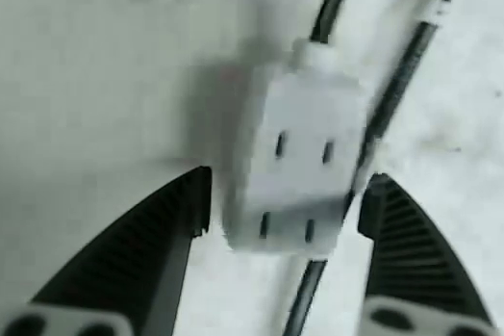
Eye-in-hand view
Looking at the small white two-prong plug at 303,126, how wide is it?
About 3.3 centimeters across.
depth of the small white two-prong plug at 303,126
I'd say 11.6 centimeters.
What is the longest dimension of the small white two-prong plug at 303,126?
Somewhere around 5.7 centimeters.
